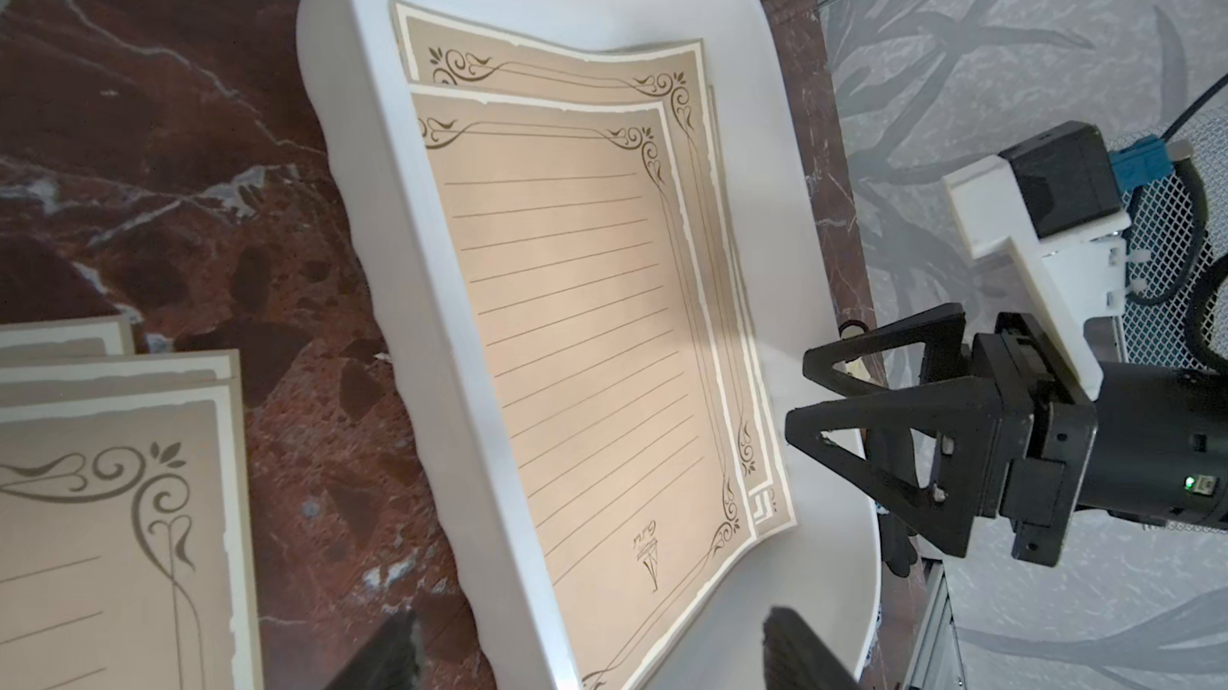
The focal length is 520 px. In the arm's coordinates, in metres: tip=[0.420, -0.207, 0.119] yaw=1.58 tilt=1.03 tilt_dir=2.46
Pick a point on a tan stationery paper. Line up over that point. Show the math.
Tan stationery paper: at (53, 639)
Where the gripper would land: (353, 572)
Gap right in the picture ≈ -0.065 m
Gap up in the picture ≈ -0.006 m
Picture right, in the arm's axes = (cos(yaw), sin(yaw)) = (cos(1.58), sin(1.58)) = (-0.009, 1.000)
Picture up, in the arm's axes = (-sin(yaw), cos(yaw)) = (-1.000, -0.009)
Move = gap right * picture right + gap up * picture up = -0.065 * (-0.009, 1.000) + (-0.006) * (-1.000, -0.009) = (0.007, -0.065) m
New position = tip + move = (0.420, -0.207) + (0.007, -0.065) = (0.427, -0.272) m
Distance to move = sqrt(0.007^2 + (-0.065)^2) = 0.065 m
Lined up before the move (within 0.02 m)? 0.065 >= 0.02, so no
